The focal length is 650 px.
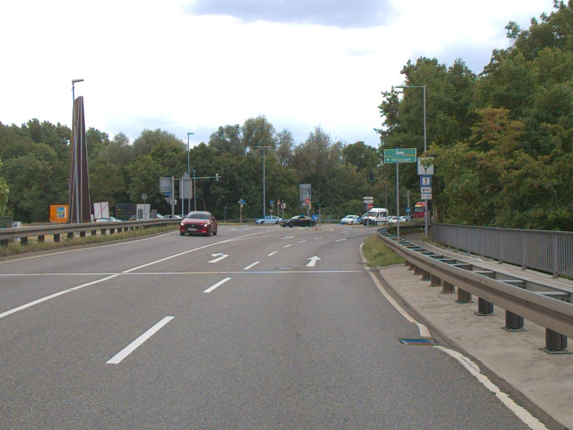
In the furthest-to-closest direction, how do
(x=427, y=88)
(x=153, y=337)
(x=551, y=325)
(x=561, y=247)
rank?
(x=427, y=88)
(x=561, y=247)
(x=153, y=337)
(x=551, y=325)

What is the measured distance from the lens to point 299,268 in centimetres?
1833

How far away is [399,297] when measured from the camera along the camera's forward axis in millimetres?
12358

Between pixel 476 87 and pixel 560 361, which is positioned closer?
pixel 560 361

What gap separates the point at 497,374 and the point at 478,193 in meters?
30.5

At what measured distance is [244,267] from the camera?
1835 cm

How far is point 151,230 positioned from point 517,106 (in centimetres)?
2002

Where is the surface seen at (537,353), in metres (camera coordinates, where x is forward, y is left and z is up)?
(6.87, -2.61, -1.38)

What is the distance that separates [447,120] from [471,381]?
29817 millimetres

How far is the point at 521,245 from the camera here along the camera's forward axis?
1716cm

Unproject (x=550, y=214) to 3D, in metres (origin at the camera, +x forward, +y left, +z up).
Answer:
(24.17, -9.70, 0.02)

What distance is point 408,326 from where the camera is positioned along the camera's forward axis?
29.6 ft

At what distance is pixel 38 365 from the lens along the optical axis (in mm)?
6219

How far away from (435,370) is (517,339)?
1511 millimetres

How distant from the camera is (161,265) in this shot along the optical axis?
18.2 m

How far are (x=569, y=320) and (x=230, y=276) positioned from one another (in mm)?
10321

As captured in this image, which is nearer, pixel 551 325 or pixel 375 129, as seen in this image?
pixel 551 325

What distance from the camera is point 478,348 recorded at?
7367mm

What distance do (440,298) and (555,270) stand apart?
14.5 feet

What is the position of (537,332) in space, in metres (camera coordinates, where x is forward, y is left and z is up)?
(8.00, -3.05, -1.35)

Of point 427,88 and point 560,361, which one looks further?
point 427,88

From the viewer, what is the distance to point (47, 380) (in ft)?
18.8

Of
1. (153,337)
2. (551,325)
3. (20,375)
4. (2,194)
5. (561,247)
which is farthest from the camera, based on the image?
(2,194)
